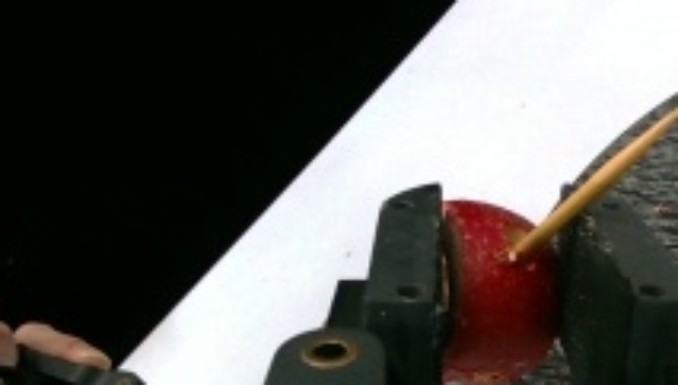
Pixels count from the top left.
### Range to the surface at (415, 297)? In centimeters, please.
7.8 cm

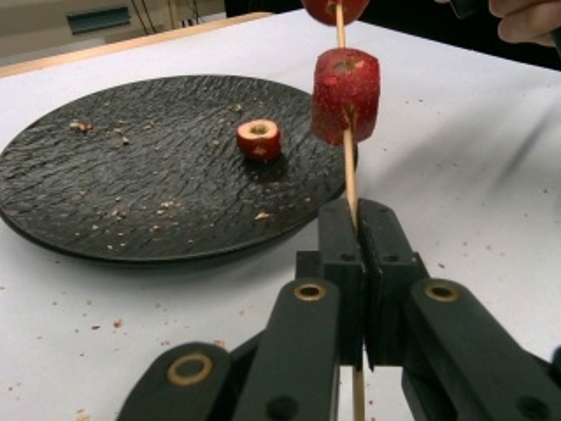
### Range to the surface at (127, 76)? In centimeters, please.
37.7 cm

